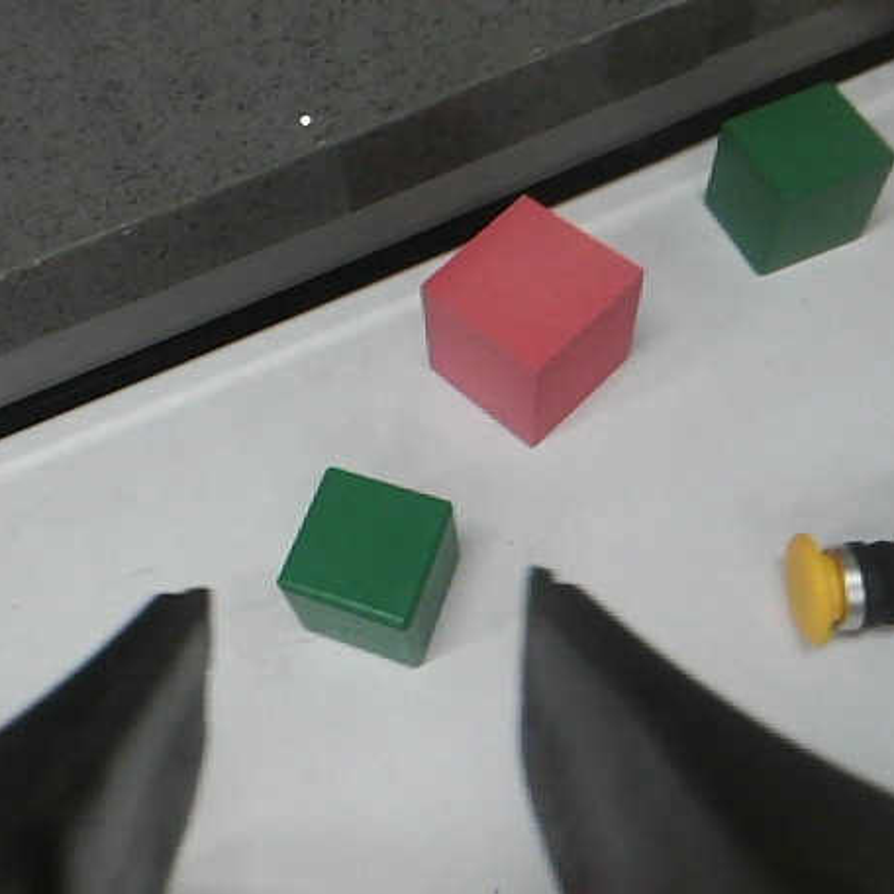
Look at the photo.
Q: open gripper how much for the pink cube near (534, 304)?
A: About 8.2 centimeters across.
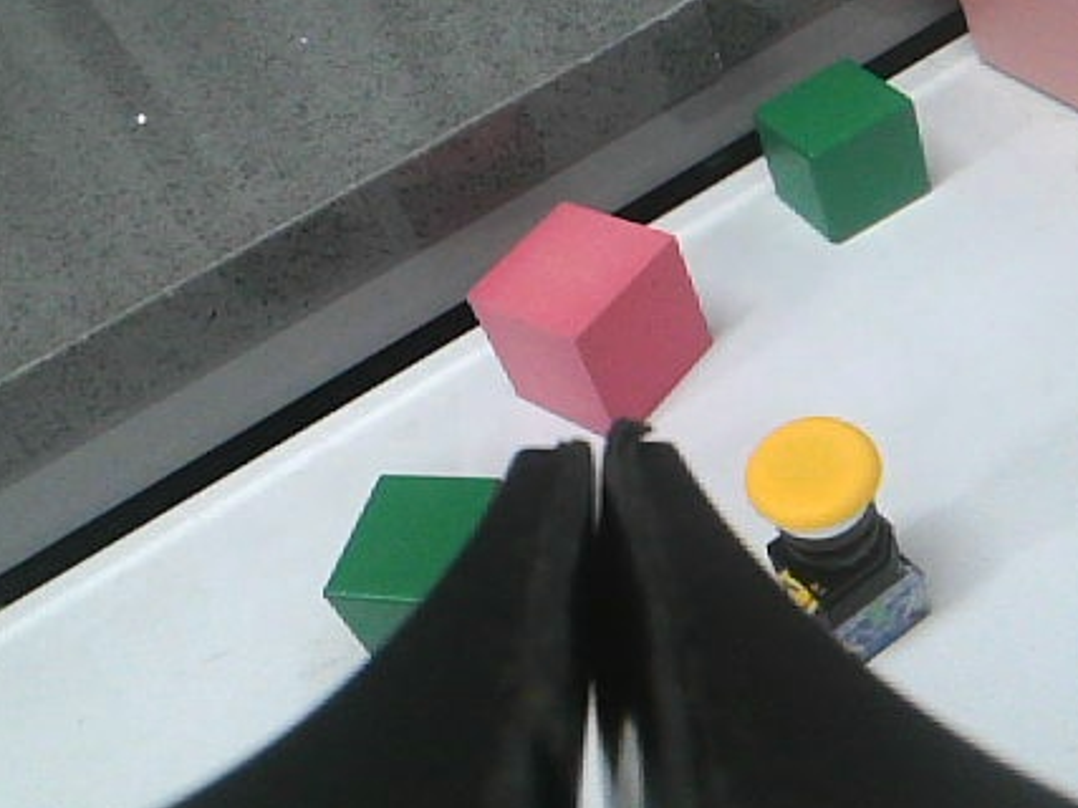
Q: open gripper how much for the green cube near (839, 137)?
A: About 6.8 centimeters across.
